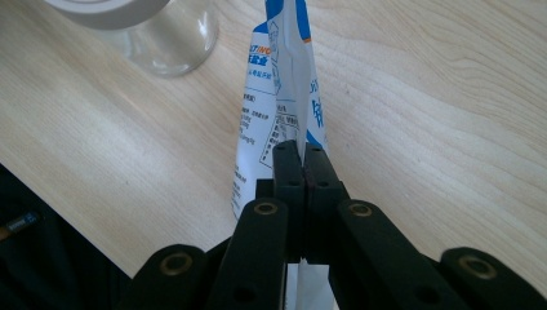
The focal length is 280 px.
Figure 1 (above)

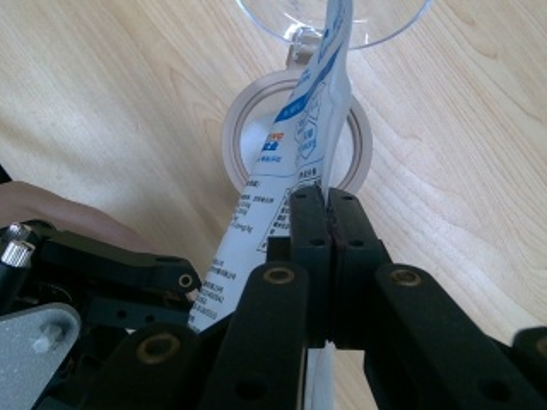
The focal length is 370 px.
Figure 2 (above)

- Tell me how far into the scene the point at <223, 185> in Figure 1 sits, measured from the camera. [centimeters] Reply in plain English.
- 21.3 centimeters or so.
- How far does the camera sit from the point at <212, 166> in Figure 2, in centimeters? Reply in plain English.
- I'd say 28.1 centimeters.
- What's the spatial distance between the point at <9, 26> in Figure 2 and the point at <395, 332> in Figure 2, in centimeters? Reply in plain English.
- My estimate is 33.7 centimeters.
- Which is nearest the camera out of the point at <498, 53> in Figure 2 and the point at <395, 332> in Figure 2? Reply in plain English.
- It's the point at <395, 332> in Figure 2.
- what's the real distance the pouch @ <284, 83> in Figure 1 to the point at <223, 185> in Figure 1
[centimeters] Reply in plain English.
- Looks like 11.4 centimeters.
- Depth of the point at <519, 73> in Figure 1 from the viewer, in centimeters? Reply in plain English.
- It's 21.3 centimeters away.
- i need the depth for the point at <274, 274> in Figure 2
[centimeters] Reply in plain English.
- It's 7.5 centimeters away.
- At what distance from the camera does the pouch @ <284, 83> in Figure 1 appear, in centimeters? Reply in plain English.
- It's roughly 12.2 centimeters from the lens.
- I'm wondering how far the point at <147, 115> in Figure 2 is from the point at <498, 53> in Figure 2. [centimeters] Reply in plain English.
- It's about 28.4 centimeters.
